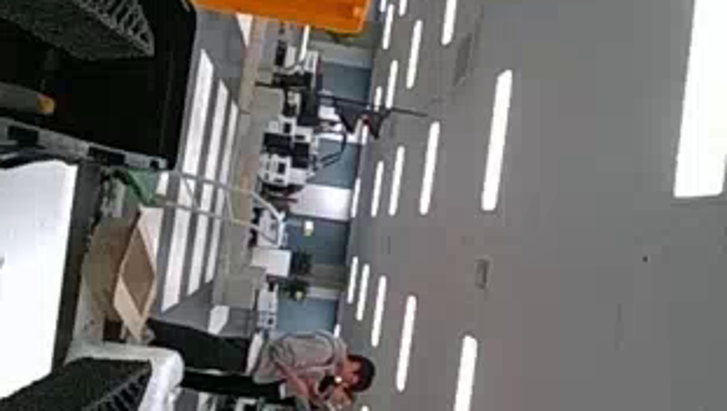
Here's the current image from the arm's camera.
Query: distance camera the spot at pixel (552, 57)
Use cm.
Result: Around 393.8 cm
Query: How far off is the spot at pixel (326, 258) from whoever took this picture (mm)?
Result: Around 11534 mm
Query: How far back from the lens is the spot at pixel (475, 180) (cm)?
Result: Around 523.4 cm
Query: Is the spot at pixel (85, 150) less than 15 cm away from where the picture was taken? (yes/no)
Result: No
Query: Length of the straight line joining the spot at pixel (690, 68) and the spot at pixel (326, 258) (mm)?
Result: Around 9670 mm
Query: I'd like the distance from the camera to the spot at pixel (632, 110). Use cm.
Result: Around 281.3 cm
